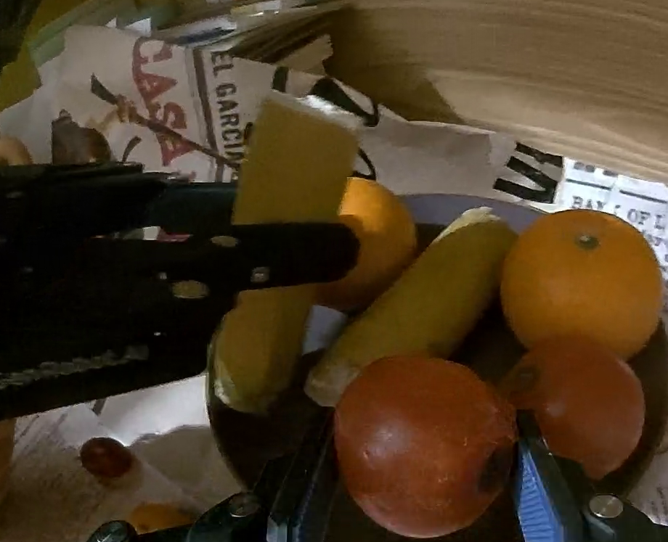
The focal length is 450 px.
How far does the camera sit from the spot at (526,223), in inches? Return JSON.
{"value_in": 8.6}

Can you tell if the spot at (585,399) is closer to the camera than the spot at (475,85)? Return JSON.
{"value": true}

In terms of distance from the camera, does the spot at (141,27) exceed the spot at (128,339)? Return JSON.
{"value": true}

